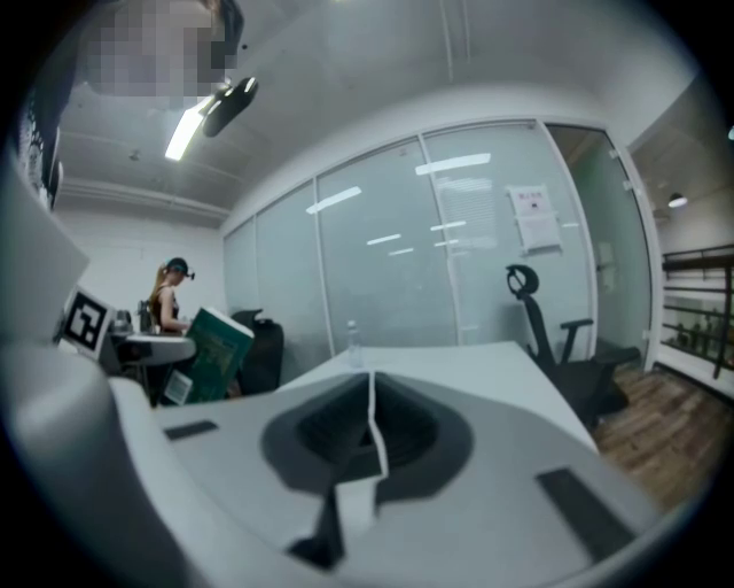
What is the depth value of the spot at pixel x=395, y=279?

Roughly 1.28 meters

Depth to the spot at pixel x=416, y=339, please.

Roughly 1.23 meters

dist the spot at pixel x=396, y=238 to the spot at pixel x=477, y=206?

Roughly 0.63 meters

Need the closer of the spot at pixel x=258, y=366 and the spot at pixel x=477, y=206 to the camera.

The spot at pixel x=258, y=366

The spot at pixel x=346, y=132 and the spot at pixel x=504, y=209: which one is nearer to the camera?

The spot at pixel x=504, y=209

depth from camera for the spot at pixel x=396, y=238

Roughly 1.27 meters

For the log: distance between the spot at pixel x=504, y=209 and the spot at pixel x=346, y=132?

Roughly 1.66 meters

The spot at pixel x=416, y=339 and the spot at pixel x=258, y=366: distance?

Roughly 1.06 meters

